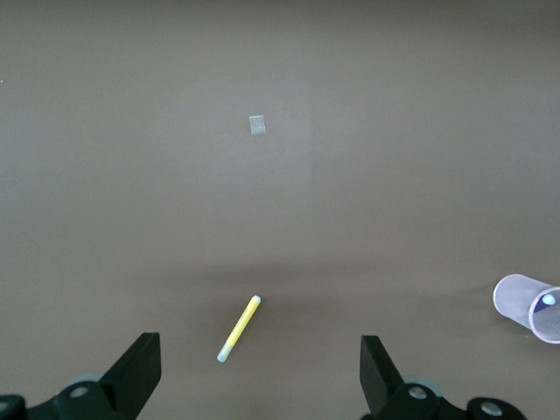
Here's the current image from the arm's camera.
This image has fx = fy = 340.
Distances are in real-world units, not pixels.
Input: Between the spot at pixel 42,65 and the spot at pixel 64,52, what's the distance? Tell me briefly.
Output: 1.6 in
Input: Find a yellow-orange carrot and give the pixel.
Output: No yellow-orange carrot in view, so I can't say.
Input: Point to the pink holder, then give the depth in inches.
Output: 527,307, 20.6 in
